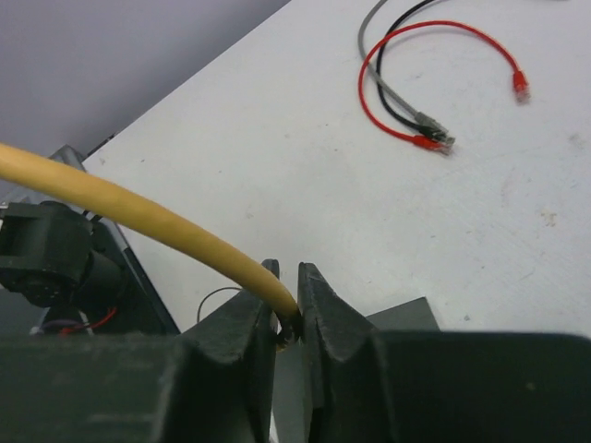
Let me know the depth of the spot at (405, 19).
about 0.561 m
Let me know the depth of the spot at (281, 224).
about 0.459 m
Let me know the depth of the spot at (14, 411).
about 0.030 m
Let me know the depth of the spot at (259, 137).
about 0.532 m
